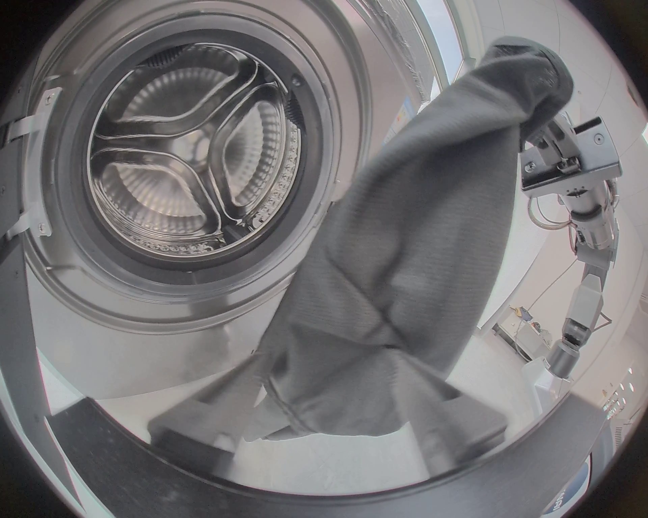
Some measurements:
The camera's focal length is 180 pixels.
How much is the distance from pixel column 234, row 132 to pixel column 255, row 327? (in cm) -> Roughly 45.8 centimetres in a straight line.
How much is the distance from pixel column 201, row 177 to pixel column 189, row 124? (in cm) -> Roughly 13.1 centimetres in a straight line.
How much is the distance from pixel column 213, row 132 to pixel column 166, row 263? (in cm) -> Roughly 30.6 centimetres in a straight line.
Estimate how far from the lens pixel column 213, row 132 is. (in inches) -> Pixel column 213, row 132 sits about 11.8 inches away.
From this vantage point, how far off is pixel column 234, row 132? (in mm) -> Pixel column 234, row 132 sits about 339 millimetres away.
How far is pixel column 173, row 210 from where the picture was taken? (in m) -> 0.345 metres, roughly.
